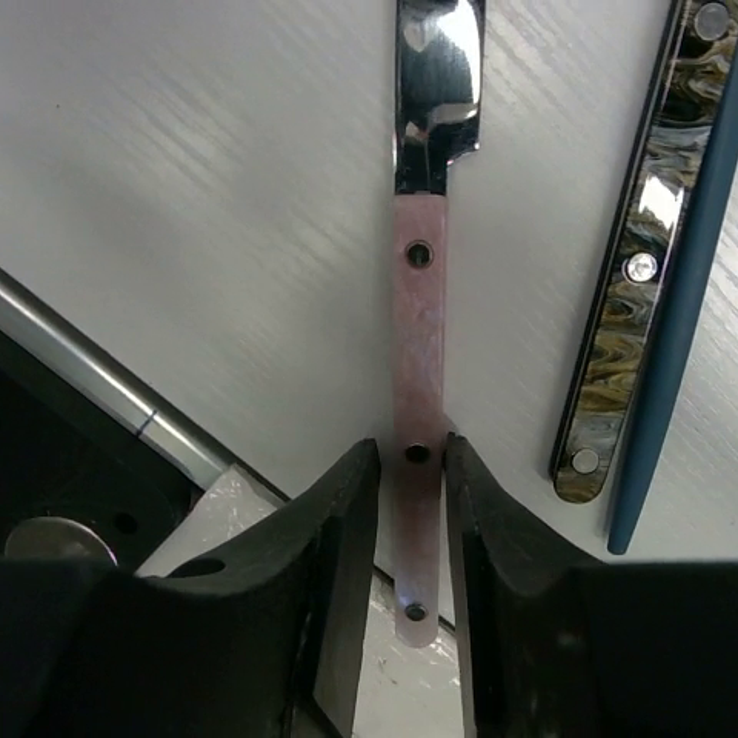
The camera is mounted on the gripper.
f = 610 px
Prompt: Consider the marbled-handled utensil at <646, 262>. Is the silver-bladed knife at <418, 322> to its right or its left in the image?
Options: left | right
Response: left

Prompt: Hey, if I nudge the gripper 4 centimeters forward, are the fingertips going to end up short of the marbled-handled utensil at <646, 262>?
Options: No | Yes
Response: No

